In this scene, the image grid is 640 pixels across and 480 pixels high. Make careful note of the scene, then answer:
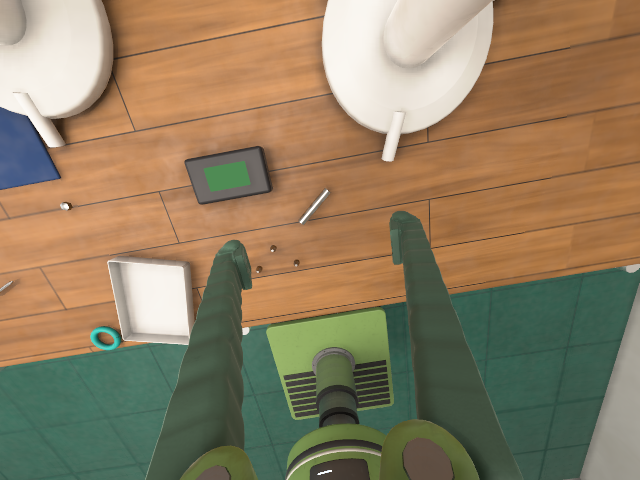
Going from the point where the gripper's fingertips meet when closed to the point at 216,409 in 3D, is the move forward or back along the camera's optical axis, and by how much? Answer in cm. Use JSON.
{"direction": "back", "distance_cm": 16.3}

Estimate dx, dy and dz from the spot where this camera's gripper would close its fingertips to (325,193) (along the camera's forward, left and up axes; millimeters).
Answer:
(300, -14, 111)

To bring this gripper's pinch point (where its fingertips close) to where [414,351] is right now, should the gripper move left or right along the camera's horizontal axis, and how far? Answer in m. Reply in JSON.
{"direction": "right", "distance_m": 0.035}

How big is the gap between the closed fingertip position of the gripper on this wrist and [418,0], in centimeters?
33.5

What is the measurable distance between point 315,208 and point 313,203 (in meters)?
0.013

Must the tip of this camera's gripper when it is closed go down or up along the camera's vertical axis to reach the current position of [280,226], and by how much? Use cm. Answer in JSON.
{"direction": "up", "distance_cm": 3.8}

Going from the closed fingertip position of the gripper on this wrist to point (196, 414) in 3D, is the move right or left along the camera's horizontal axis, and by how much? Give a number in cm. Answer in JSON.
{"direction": "left", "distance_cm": 3.5}

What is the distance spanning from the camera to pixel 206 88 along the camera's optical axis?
0.478m

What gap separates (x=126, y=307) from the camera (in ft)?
2.071

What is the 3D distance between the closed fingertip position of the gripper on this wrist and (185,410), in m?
0.174

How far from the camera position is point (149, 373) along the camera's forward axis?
67.47 inches

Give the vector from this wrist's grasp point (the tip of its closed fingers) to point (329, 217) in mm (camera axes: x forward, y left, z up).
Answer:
(338, -25, 60)

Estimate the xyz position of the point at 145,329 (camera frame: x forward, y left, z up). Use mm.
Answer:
(660, 497, -255)

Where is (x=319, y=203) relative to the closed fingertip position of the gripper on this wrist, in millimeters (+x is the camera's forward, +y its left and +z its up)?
(308, 0, 90)

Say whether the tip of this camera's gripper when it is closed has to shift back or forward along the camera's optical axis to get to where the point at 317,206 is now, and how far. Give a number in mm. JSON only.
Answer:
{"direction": "forward", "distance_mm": 310}

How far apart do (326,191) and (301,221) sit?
0.092 meters

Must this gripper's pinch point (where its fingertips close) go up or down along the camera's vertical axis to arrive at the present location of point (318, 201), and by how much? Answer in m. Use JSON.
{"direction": "up", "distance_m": 0.094}

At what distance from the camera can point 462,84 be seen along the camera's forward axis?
44.8cm

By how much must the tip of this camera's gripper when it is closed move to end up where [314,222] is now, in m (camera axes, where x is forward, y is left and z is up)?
(0.341, 0.012, 0.048)
